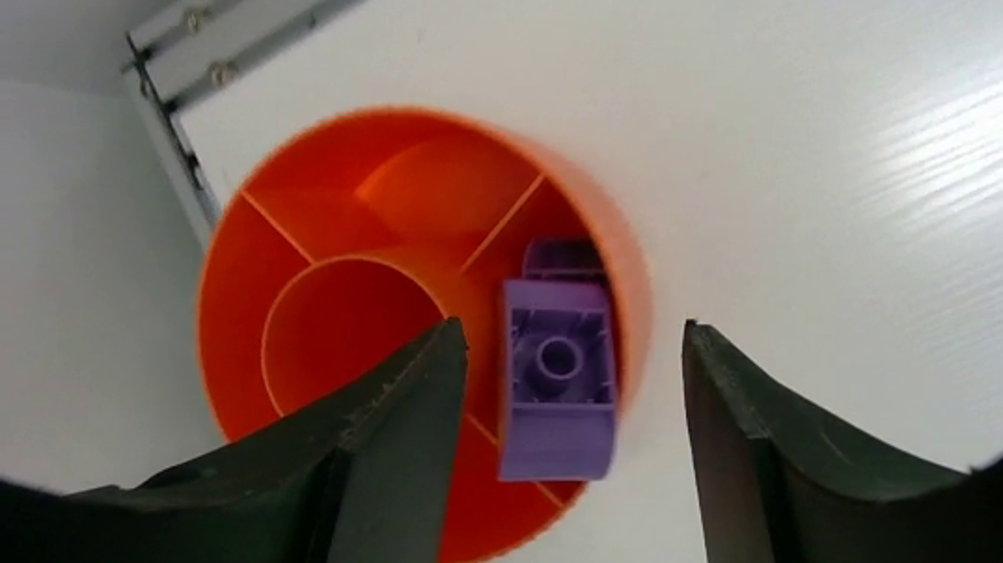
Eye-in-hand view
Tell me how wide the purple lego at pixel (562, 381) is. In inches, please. I'd say 1.2 inches.
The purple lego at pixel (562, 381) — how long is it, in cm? Somewhere around 5.9 centimeters.
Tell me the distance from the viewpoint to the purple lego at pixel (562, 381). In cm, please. Depth: 20.9 centimeters.
